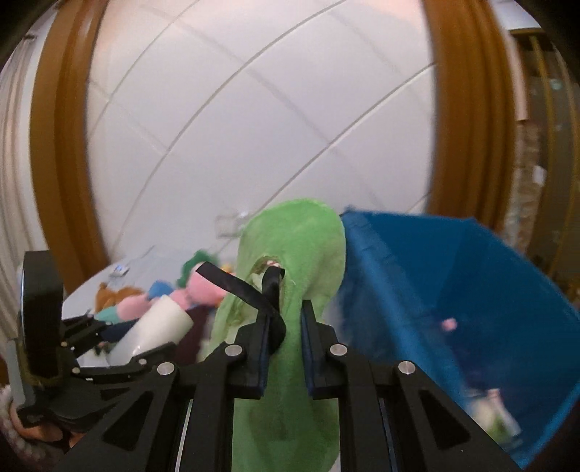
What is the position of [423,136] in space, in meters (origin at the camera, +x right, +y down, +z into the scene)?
(0.547, -0.444, 0.683)

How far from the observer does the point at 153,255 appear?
0.882m

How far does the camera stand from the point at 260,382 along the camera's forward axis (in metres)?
0.064

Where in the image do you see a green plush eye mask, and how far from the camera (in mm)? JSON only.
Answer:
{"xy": [290, 291], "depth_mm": 104}

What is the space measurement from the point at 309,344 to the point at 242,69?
0.838 m

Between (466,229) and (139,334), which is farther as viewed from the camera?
(466,229)

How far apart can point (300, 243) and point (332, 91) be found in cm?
75.4

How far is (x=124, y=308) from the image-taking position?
0.414 m

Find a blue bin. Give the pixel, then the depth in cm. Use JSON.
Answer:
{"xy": [452, 308], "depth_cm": 51.5}

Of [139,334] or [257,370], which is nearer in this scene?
[257,370]

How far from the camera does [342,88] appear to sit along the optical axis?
619mm

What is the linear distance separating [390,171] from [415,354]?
76.6 cm

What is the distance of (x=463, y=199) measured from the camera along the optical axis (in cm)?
66.3

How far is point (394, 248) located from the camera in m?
0.543

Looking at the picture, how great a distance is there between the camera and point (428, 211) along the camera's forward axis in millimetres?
780

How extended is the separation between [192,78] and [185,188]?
0.430 m

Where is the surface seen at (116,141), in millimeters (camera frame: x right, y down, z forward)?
(-705, -443, 654)

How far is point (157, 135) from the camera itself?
2.196 feet

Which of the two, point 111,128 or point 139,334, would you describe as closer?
point 139,334
